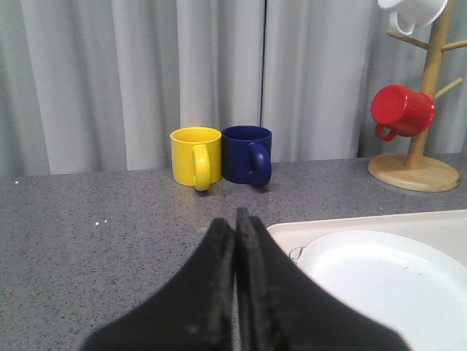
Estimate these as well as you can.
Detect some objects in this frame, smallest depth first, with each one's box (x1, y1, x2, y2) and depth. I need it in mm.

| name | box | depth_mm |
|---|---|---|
| white plate | [298, 230, 467, 351] | 382 |
| beige tray | [268, 210, 467, 266] | 479 |
| red mug | [371, 85, 435, 141] | 548 |
| yellow mug | [170, 127, 221, 191] | 577 |
| dark blue mug | [222, 126, 272, 187] | 595 |
| wooden mug tree | [368, 0, 467, 192] | 643 |

